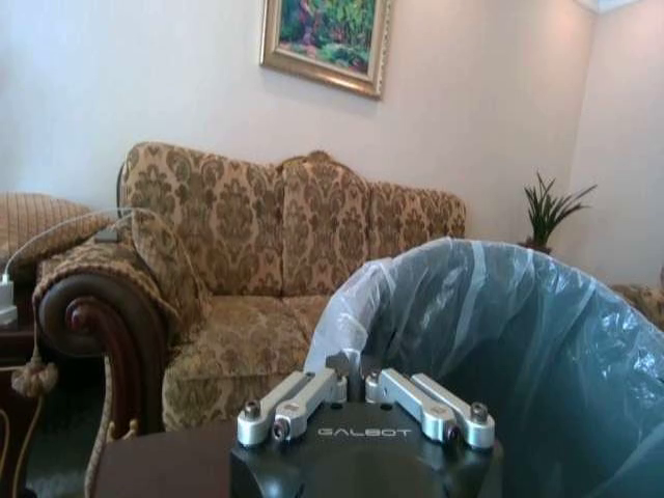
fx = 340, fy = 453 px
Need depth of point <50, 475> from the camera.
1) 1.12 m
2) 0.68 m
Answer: 1) 1.12 m
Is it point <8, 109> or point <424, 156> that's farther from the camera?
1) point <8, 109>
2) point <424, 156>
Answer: 2) point <424, 156>
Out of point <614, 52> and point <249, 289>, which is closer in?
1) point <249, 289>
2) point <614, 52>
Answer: 1) point <249, 289>
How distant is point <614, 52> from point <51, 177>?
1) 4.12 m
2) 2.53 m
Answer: 1) 4.12 m
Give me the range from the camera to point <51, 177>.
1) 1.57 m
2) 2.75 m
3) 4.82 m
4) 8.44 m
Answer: 1) 1.57 m
